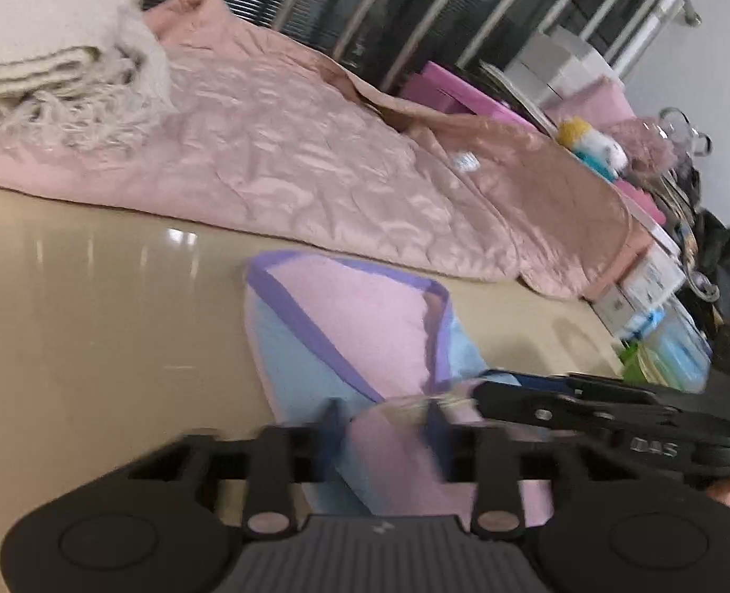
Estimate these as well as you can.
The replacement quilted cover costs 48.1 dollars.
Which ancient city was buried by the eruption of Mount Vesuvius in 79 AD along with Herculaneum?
Pompeii

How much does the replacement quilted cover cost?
It costs 48.1 dollars.

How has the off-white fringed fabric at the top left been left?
It is folded up in a pile.

The surface at (x=669, y=94) and the beige table seen at (x=96, y=322): distance in cm?
Approximately 134.2 centimetres

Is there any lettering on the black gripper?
Yes, there is.

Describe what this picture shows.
A black gripper is over a pink and blue cloth with purple edging on a shiny beige surface, with a quilted pink cover behind it and a pile of clutter on the right.

Say which is nearer to the lens: the surface at (x=593, y=197) or the surface at (x=669, y=94).
The surface at (x=593, y=197)

The beige table seen at (x=96, y=322) nearer to the lens than the surface at (x=547, y=467)? True or false?
False

